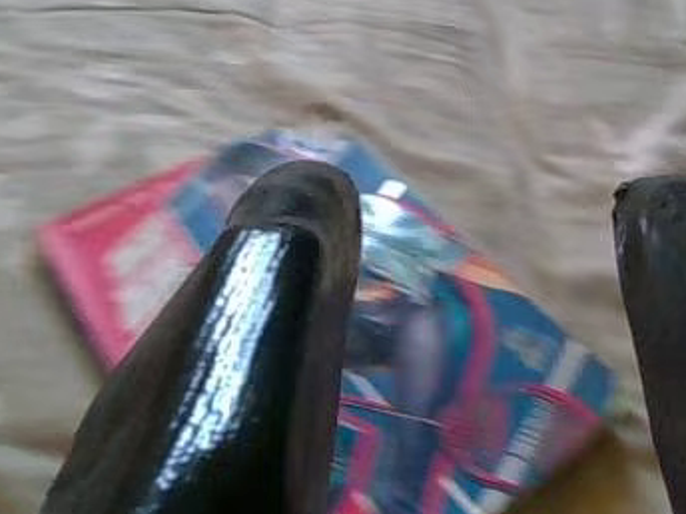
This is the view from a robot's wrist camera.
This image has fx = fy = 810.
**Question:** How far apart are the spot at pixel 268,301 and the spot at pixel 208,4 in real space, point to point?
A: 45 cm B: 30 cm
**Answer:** A

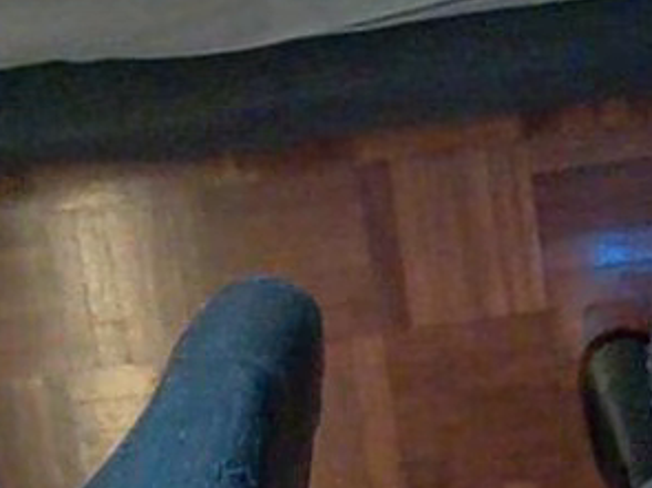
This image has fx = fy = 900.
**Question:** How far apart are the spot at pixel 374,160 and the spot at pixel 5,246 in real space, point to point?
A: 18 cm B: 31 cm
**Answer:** B

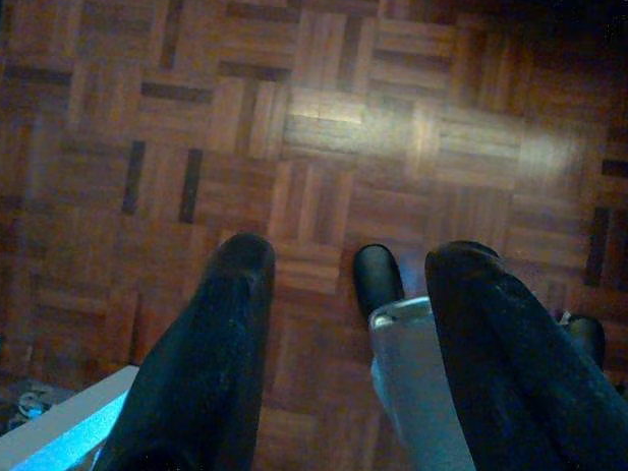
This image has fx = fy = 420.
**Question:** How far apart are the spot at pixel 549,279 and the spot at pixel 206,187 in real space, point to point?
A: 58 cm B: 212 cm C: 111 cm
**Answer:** A

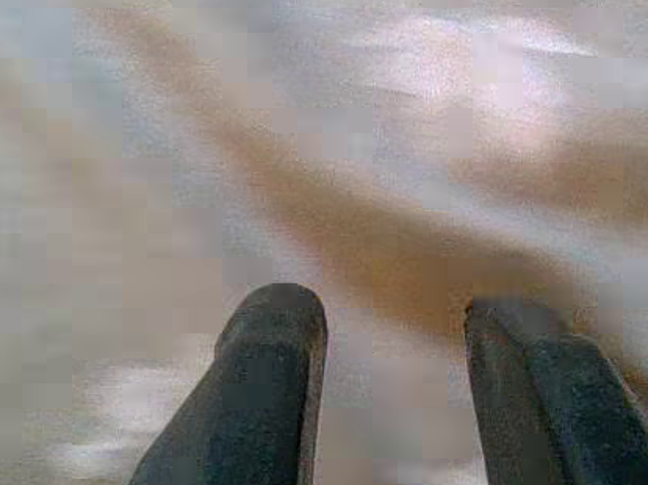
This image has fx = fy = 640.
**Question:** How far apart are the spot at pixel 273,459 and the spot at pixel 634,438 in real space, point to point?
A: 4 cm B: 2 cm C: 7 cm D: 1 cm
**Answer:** A

